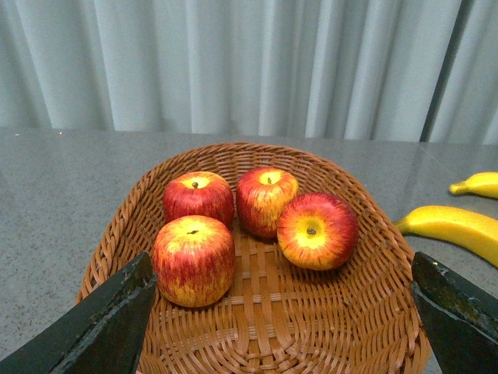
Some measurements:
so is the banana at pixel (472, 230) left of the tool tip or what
No.
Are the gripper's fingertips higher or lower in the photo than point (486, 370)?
Higher.
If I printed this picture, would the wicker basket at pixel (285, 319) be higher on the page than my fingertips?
No.
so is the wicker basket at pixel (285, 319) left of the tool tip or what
No.
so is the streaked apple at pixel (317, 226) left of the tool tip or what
No.
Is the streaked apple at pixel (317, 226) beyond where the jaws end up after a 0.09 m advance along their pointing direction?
Yes.
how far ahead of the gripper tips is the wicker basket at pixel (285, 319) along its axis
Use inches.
About 3.5 in.
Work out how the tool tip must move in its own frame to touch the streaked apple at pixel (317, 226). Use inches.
1.9 in right / 3.4 in down / 5.3 in forward.
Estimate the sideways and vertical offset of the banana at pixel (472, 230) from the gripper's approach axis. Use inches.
9.4 in right / 5.4 in down.
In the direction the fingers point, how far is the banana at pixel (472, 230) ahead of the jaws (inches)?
About 7.6 in.
